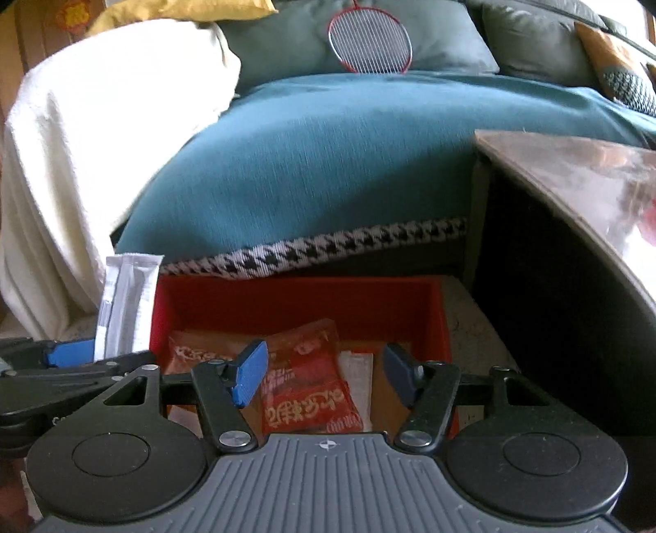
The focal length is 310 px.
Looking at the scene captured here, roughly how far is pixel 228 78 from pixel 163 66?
0.239 metres

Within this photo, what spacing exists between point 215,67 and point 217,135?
0.295 metres

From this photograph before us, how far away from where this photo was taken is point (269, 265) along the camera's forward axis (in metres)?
0.253

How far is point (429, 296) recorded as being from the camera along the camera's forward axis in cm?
24.8

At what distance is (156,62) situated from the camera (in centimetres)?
28.7

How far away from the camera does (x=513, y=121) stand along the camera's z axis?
24.8 centimetres

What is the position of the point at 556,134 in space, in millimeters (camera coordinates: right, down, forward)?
(252, -158, 239)

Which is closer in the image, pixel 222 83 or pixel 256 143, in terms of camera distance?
pixel 256 143

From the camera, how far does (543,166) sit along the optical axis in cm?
17.2

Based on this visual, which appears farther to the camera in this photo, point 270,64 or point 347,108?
point 270,64

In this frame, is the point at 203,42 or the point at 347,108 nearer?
the point at 347,108

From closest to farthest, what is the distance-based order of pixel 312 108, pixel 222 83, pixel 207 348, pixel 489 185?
pixel 489 185 → pixel 207 348 → pixel 312 108 → pixel 222 83

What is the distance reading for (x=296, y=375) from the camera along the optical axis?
0.804ft

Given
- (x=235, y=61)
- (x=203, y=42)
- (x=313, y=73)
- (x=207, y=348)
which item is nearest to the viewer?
(x=207, y=348)

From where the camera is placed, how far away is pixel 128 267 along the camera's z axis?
0.623 feet

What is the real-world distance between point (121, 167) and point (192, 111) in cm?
17.5

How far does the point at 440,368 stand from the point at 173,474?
0.272 feet

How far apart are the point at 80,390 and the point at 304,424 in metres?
0.159

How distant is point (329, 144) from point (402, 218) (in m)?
0.094

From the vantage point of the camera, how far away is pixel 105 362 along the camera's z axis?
129 mm

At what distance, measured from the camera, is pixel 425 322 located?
0.829 feet

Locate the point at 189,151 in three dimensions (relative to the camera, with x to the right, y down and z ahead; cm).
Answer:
(-15.0, -13.5, 28.5)

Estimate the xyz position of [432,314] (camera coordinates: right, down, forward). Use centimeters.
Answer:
(8.3, 2.9, 23.3)
